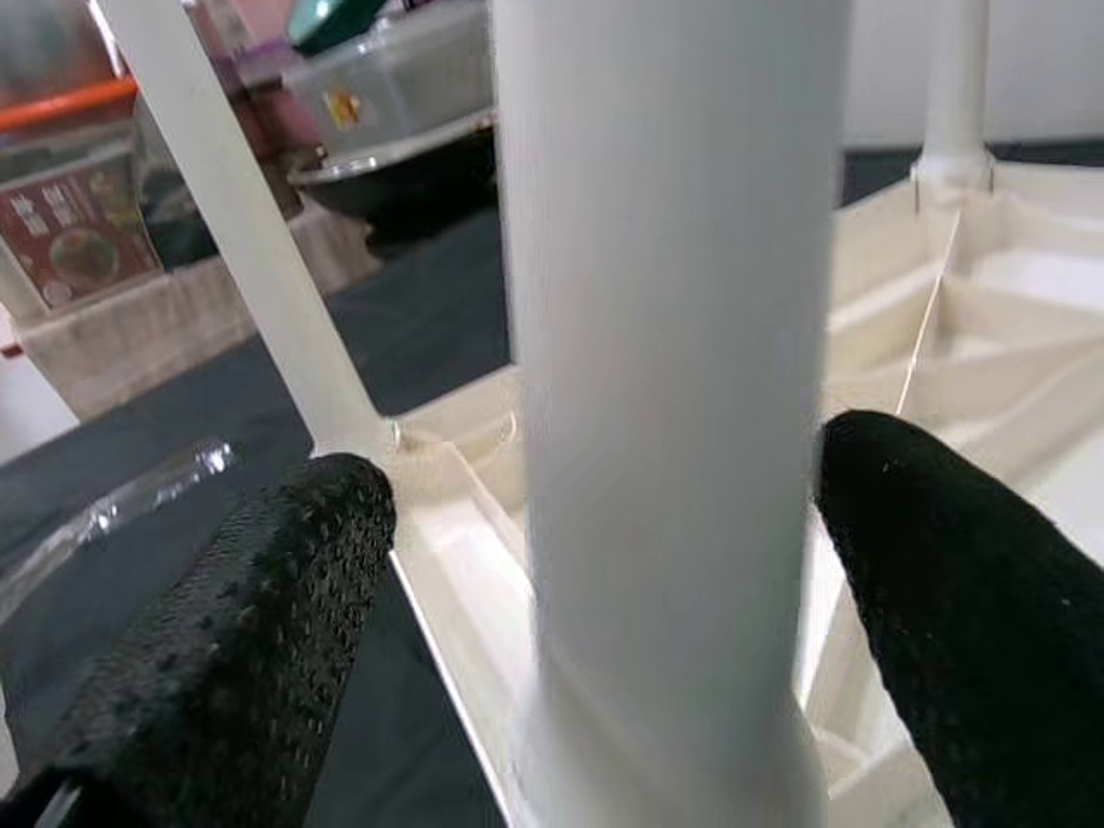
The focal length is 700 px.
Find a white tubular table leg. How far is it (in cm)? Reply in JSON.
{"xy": [668, 137], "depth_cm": 6.5}
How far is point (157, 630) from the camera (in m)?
0.061
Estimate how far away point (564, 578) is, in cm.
8.7
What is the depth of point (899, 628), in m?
0.078
